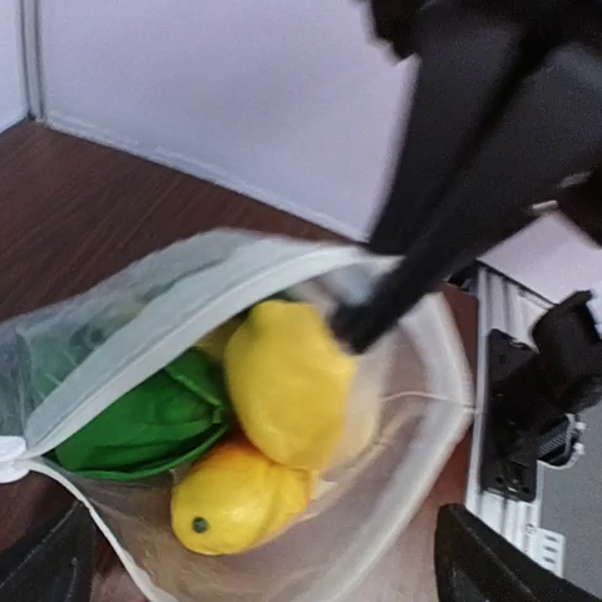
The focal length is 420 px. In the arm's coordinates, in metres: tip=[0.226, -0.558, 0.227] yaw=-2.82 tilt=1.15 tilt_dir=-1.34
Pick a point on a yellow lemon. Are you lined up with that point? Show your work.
Yellow lemon: at (237, 498)
Where the gripper would land if lowered vertically: (206, 585)
Offset right in the image ≈ 0.002 m
Offset up in the image ≈ 0.029 m
Image right, in the arm's axes = (cos(yaw), sin(yaw)) = (cos(-2.82), sin(-2.82)) = (-0.949, -0.316)
Image up, in the arm's axes = (-sin(yaw), cos(yaw)) = (0.316, -0.949)
Move = offset right × image right + offset up × image up = 0.002 × (-0.949, -0.316) + 0.029 × (0.316, -0.949) = (0.007, -0.028) m
Target = tip + move = (0.226, -0.558) + (0.007, -0.028) = (0.233, -0.586) m
Distance to move = √(0.007² + (-0.028)²) = 0.029 m
Lined up (within 0.02 m)? 0.029 ≥ 0.02, so no
